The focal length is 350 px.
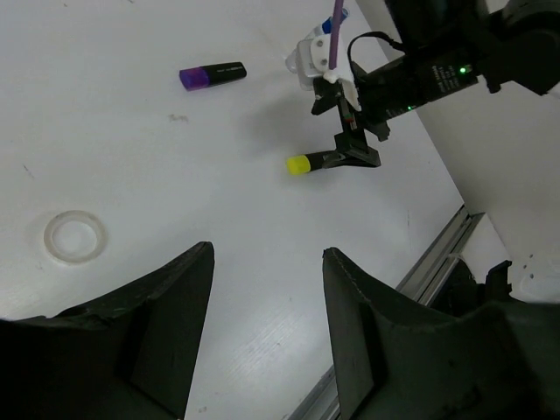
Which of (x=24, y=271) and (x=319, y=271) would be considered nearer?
(x=24, y=271)

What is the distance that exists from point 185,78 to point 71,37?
13.1 centimetres

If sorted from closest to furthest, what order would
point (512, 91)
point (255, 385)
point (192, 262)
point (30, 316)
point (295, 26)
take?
1. point (192, 262)
2. point (30, 316)
3. point (255, 385)
4. point (295, 26)
5. point (512, 91)

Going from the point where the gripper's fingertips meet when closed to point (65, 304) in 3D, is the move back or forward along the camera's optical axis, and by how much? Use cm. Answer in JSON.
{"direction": "forward", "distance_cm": 16.6}

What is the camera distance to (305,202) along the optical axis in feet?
1.70

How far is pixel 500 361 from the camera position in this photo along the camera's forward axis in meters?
0.04

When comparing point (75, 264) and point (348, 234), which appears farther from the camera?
point (348, 234)

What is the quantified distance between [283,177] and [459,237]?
1.560ft

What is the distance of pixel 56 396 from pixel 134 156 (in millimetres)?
374

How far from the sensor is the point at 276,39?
1.897ft

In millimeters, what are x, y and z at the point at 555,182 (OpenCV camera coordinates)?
(571, -64, 705)

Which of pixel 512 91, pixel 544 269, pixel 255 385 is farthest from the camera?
pixel 512 91

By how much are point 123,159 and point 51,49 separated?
0.14 metres

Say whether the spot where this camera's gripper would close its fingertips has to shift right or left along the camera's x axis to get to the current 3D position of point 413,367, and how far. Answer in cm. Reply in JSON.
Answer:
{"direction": "right", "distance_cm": 2.7}

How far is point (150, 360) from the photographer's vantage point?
0.261 feet

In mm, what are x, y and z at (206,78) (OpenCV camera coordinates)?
(-98, -179, 456)

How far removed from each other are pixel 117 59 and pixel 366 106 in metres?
0.30

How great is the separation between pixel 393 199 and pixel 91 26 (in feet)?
1.75

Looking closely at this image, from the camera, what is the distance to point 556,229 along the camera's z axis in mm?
741

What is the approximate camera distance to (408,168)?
2.300 feet

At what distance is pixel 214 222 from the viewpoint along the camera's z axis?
1.390 feet

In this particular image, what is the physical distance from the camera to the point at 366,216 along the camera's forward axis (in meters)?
0.59

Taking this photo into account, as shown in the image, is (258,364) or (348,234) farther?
(348,234)

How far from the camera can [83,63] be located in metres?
0.38

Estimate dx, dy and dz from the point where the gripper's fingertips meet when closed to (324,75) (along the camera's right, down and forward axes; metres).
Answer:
(0.046, -0.142, 0.162)

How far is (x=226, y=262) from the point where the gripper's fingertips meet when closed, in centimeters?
27.8

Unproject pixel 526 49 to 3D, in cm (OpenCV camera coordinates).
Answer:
(19.7, -13.1, 27.2)
